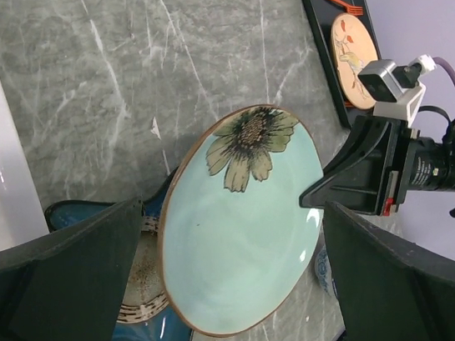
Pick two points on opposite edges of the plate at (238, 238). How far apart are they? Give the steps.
Real size ~ 18.9 cm
Opposite edges: (203, 332), (278, 108)
Size in pixels = sqrt((278 - 203)**2 + (332 - 108)**2) = 236 px
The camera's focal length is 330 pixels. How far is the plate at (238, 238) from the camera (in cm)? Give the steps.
Depth = focal length * real size / size in pixels = 330 * 18.9 / 236 = 26.4 cm
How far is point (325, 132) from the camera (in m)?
0.614
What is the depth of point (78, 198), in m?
0.307
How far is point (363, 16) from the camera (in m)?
0.742
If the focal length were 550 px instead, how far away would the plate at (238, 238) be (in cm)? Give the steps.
Depth = focal length * real size / size in pixels = 550 * 18.9 / 236 = 44.0 cm
